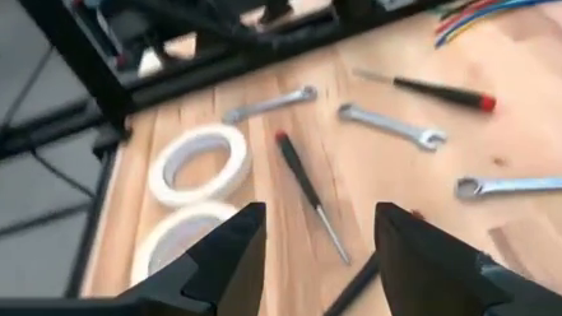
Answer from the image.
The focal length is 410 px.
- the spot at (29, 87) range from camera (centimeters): 316.1
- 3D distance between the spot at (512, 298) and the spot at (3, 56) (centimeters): 474.7
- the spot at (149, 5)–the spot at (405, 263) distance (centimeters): 49.4
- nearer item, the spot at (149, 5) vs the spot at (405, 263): spot at (405, 263)
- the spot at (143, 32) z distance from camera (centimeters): 247.4
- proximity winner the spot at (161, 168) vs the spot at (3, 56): spot at (161, 168)
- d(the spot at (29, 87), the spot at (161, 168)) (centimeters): 330.1
